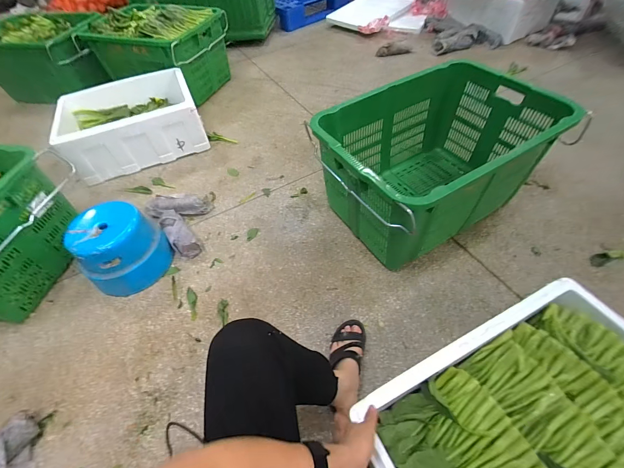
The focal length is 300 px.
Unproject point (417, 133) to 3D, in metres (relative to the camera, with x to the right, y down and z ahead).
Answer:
(0.437, -0.415, 1.257)

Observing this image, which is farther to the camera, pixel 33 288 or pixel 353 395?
pixel 33 288

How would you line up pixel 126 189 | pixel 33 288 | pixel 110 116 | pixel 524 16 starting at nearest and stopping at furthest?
pixel 33 288 → pixel 126 189 → pixel 110 116 → pixel 524 16

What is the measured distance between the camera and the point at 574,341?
61.5 centimetres

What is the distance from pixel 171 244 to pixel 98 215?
232 mm

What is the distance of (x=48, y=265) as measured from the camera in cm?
101.4

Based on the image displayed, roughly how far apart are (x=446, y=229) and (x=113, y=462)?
109.1 cm

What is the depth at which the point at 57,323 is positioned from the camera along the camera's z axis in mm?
971

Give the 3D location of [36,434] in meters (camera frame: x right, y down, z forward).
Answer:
(-0.681, 0.498, 0.754)

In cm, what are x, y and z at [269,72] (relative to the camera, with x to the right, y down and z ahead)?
(-27.9, -106.4, 200.1)

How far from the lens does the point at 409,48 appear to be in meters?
1.991

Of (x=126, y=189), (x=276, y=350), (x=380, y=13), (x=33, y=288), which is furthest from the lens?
(x=380, y=13)

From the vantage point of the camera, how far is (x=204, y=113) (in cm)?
173.5

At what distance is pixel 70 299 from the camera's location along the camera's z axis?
1017 millimetres

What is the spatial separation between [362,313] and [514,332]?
0.388 m

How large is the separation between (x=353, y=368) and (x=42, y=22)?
2.507 metres

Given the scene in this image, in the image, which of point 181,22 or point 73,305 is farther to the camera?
point 181,22

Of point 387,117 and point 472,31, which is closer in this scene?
point 387,117

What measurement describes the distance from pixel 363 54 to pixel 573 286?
196.4 centimetres

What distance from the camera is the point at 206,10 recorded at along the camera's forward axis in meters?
1.654

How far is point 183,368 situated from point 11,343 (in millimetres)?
572

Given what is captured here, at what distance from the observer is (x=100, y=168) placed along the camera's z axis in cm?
135.9

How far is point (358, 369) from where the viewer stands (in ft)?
2.469
